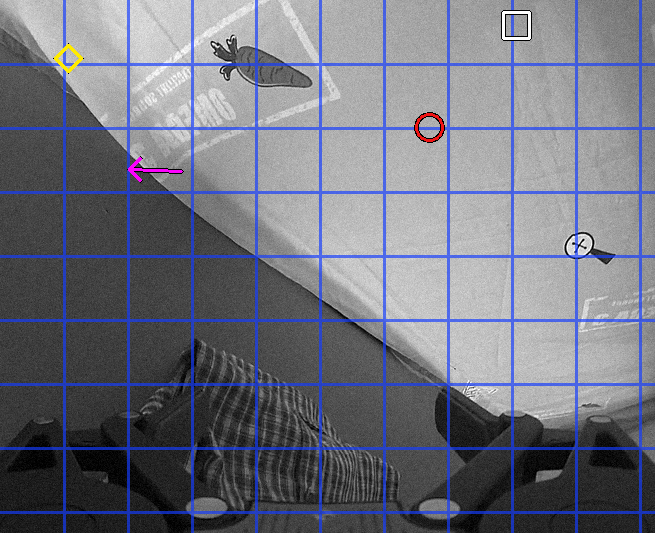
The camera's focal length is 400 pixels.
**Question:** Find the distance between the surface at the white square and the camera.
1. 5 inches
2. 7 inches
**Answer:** 2

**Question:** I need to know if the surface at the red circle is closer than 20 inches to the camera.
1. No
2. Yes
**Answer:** 2

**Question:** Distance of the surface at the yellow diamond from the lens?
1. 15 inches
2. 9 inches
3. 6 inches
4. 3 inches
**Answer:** 2

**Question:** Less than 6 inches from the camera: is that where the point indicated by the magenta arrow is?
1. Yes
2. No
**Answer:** 2

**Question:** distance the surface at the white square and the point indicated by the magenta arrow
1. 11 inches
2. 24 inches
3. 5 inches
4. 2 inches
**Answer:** 1

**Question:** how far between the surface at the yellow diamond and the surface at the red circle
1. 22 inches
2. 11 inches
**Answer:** 2

